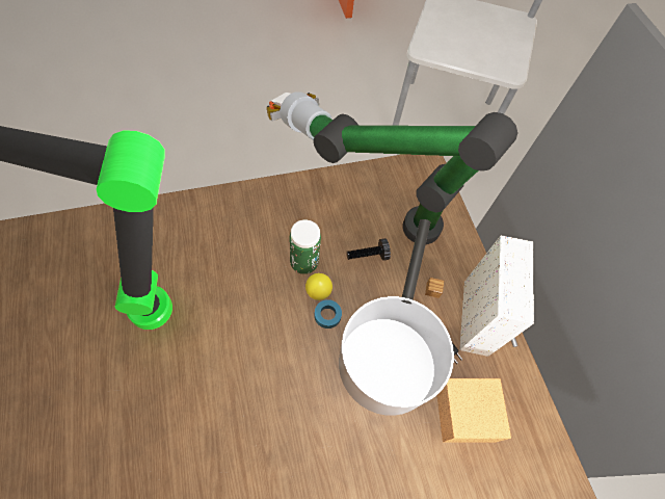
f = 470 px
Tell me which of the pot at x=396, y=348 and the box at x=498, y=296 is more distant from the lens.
the pot
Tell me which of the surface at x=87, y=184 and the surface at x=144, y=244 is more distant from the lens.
the surface at x=87, y=184
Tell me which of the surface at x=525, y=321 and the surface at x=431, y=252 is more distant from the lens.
the surface at x=431, y=252
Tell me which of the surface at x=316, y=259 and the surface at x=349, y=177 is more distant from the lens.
the surface at x=349, y=177
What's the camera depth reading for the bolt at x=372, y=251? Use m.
~1.028 meters
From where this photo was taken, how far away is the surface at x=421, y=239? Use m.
~0.926 meters
